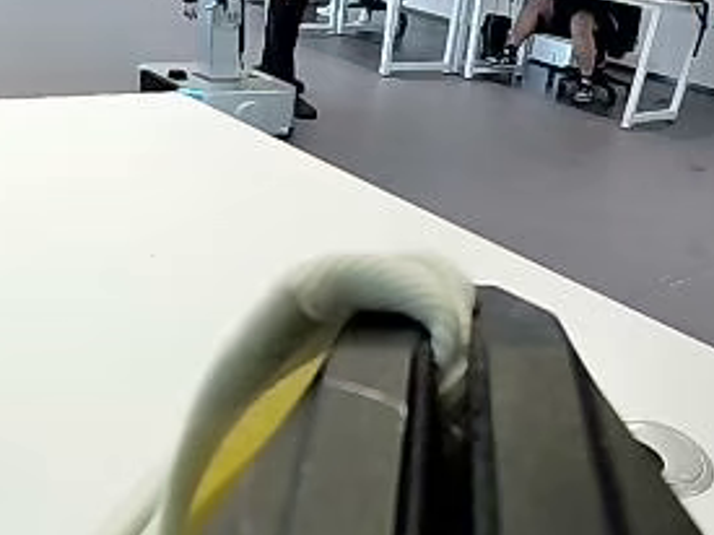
Is the spot at column 289, row 229 farther from the camera than the spot at column 333, row 383, or is it the other way around? the spot at column 289, row 229
Is the spot at column 671, row 429 farther from the camera than the spot at column 364, row 338, or is it the other way around? the spot at column 671, row 429
Is the spot at column 364, row 419 farther from the camera than the spot at column 128, row 263, or is it the other way around? the spot at column 128, row 263
need distance the spot at column 268, row 445 to the spot at column 289, row 229
In centimeters, please. Round it. 54 centimeters
